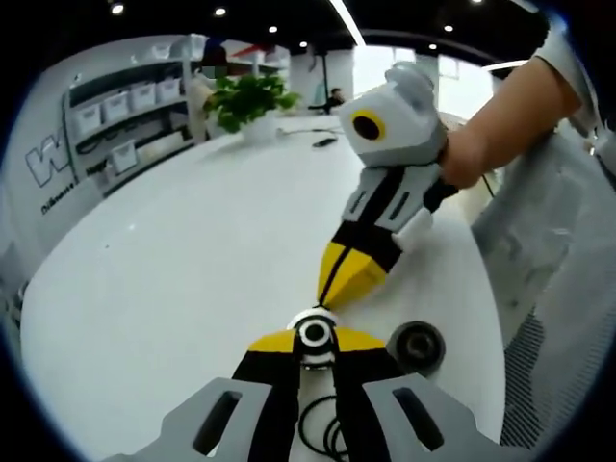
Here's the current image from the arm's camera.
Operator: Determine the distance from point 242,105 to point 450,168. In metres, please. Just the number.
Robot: 0.703
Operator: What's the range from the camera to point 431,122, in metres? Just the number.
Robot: 0.115
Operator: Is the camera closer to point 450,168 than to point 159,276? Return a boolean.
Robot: True
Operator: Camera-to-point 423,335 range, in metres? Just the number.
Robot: 0.113
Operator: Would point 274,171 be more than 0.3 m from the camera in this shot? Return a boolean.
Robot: True
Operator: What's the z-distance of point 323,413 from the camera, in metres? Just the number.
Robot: 0.094
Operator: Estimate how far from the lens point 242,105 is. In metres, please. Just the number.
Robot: 0.584
